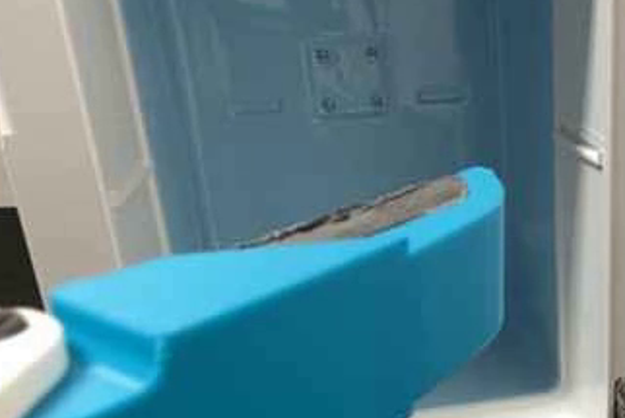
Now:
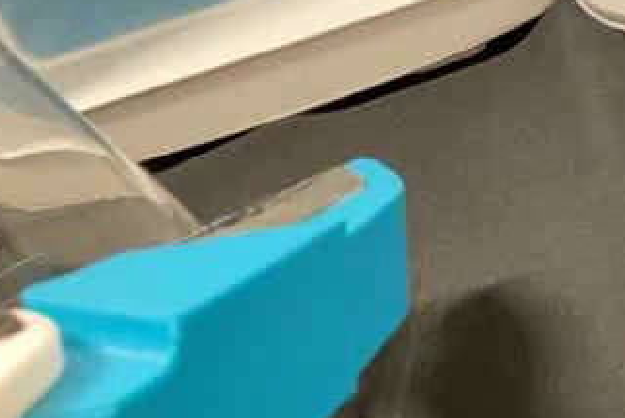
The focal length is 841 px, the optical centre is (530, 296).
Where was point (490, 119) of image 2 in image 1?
out of view
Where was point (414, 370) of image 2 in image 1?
out of view
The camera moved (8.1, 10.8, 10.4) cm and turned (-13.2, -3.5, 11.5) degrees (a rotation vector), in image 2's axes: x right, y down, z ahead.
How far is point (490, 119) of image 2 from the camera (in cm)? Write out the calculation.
In image 1: out of view, so can't triangulate
Depth ≈ 31.1 cm
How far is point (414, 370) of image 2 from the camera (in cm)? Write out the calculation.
In image 1: out of view, so can't triangulate
Depth ≈ 20.3 cm
